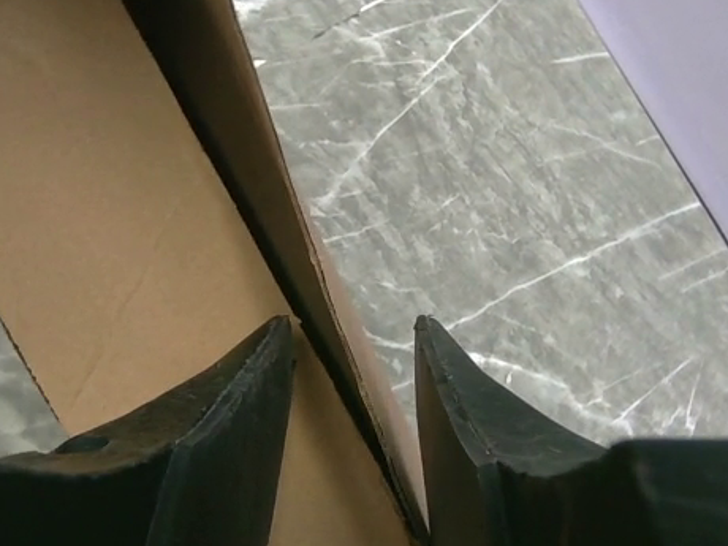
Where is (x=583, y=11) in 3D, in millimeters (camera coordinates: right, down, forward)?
(180, -215, 500)

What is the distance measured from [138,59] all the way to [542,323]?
0.34 metres

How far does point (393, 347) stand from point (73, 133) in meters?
0.26

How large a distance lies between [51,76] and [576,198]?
0.40m

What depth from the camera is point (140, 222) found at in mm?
156

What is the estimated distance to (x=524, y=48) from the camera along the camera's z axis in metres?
0.47

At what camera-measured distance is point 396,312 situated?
1.276 ft

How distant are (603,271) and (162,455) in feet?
1.47

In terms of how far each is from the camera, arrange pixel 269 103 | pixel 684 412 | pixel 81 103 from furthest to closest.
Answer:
pixel 684 412, pixel 269 103, pixel 81 103

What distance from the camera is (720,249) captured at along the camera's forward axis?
1.728 ft

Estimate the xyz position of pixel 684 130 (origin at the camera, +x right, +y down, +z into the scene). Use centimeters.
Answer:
(27.0, -12.0, 51.4)

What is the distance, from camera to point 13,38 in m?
0.15

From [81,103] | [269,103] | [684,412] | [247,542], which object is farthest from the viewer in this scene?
[684,412]

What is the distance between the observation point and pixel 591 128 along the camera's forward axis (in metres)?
0.48

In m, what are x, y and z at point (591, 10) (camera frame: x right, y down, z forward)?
(0.188, -0.217, 0.502)

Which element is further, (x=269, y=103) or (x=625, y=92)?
(x=625, y=92)

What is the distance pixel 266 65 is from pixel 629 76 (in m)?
0.31

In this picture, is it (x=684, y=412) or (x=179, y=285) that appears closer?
(x=179, y=285)

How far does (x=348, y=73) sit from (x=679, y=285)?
12.44 inches

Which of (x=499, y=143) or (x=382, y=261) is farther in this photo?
(x=499, y=143)

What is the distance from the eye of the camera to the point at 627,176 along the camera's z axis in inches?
19.38

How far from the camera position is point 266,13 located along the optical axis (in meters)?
0.38

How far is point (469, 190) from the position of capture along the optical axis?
0.43m
